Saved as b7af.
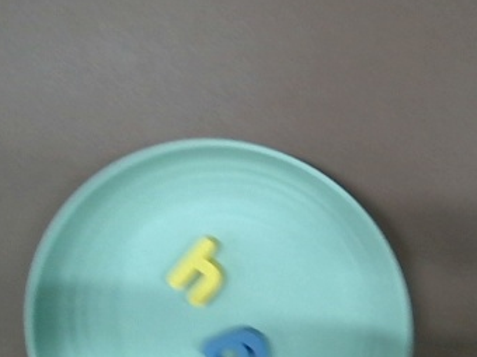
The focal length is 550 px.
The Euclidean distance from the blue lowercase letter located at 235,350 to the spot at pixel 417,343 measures 4 in.
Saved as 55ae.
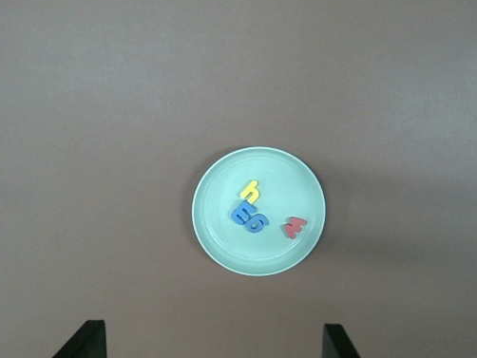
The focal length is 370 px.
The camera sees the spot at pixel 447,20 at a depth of 21 in.
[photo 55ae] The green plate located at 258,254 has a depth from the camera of 23 in.
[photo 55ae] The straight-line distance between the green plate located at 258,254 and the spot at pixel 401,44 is 15 in.
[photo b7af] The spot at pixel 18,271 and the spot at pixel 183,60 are 6 in apart.
